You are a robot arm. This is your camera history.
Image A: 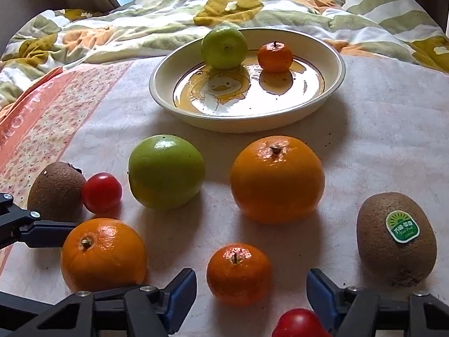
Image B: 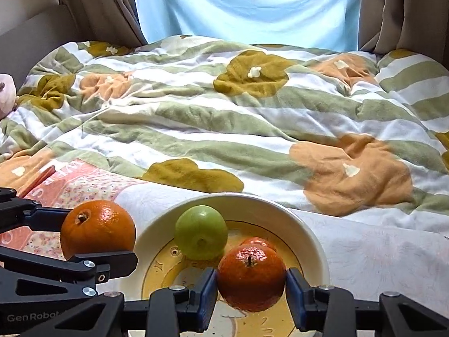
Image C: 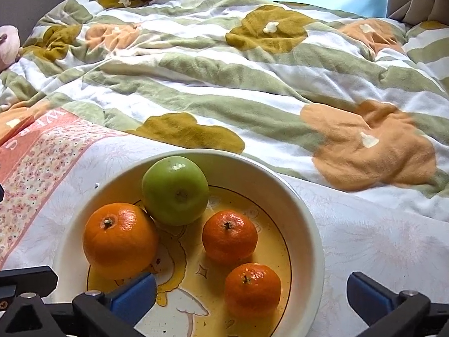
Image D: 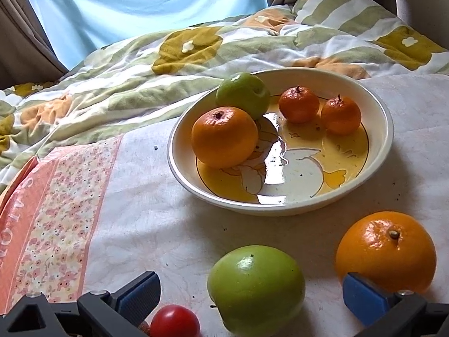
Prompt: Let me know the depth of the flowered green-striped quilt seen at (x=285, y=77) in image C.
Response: around 66.9cm

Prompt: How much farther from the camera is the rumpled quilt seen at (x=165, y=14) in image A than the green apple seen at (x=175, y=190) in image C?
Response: 75.0cm

